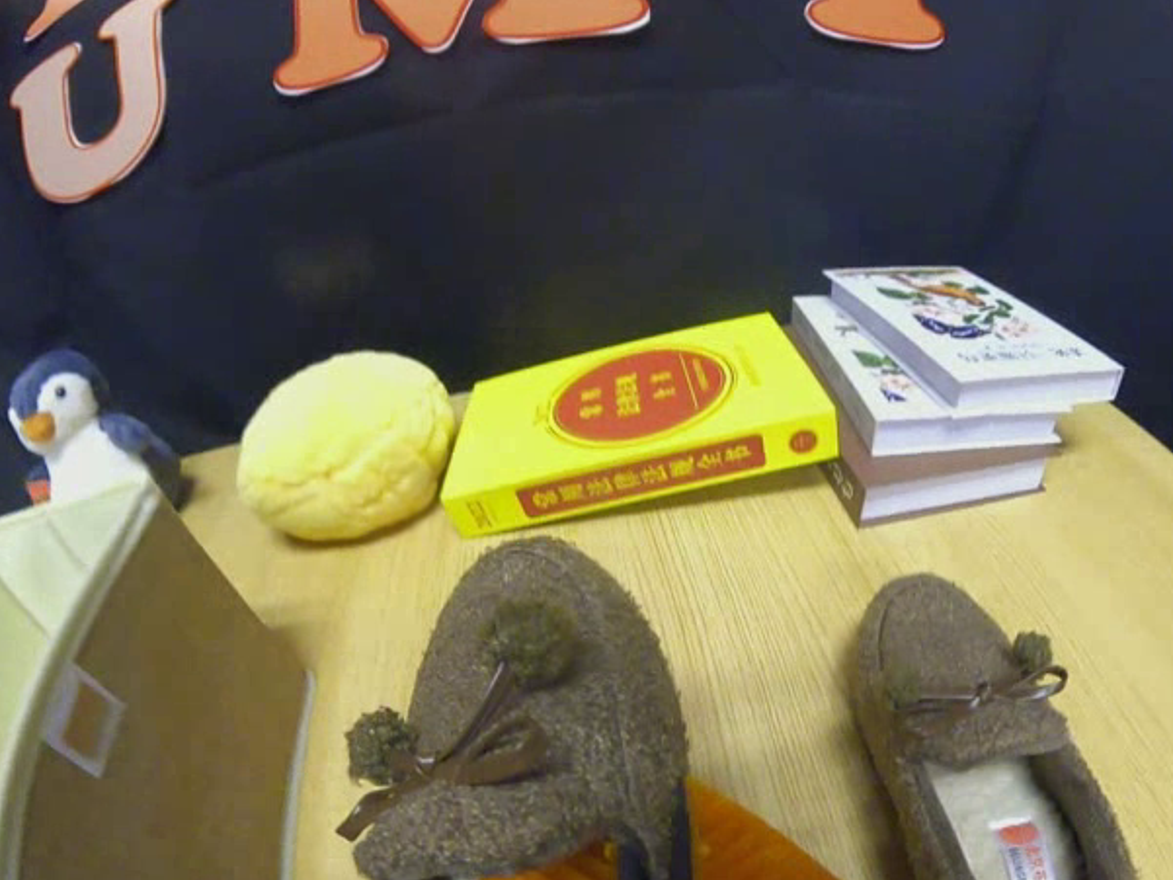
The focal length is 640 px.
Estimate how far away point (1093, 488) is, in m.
0.42
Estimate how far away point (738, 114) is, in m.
0.50
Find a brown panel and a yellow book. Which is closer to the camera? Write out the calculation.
Brown panel: pixel (182, 793), depth ≈ 18.2 cm
Yellow book: pixel (641, 422), depth ≈ 43.0 cm
Comparison: 18.2 < 43.0
Closer to the camera: brown panel
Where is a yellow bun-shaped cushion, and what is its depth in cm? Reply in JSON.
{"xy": [348, 445], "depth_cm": 38.3}
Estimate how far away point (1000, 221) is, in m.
0.60
